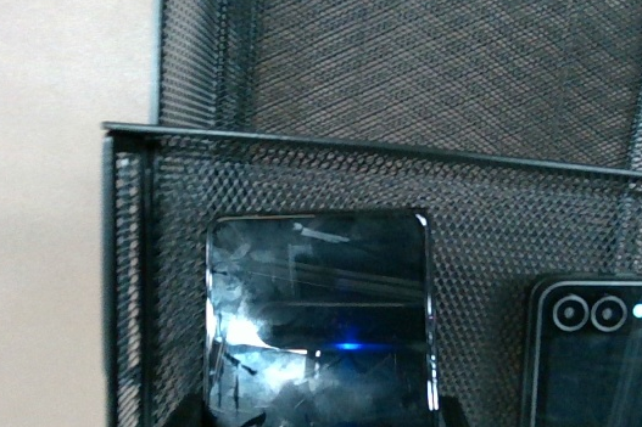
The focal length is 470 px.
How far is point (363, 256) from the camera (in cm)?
14.5
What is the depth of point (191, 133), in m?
0.145
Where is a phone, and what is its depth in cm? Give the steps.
Location: (322, 363)
Edge pixels: (206, 357), (433, 354)
Apparent size = √((433 - 206)² + (357 - 354)²) = 227 px
Actual size ≈ 6.9 cm
Depth = focal length × actual size / apparent size = 470 × 6.9 / 227 = 14.3 cm
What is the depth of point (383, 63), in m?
0.283
